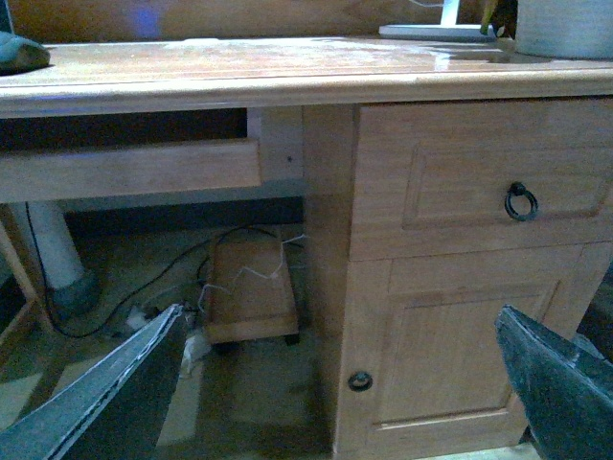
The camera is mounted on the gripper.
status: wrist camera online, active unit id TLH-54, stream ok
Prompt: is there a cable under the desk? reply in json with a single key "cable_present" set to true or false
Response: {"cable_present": true}

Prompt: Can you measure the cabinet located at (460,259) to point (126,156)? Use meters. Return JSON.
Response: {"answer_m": 0.421}

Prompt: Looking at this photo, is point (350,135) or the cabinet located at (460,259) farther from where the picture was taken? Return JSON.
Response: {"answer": "cabinet located at (460,259)"}

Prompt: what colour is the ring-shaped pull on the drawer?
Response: black

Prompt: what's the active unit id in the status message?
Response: TLH-54

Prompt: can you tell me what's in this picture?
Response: a wooden desk with a drawer and a cabinet door on the right, cables and a low wooden piece on the floor beneath it, and dark gripper fingers poking in at the bottom corners.

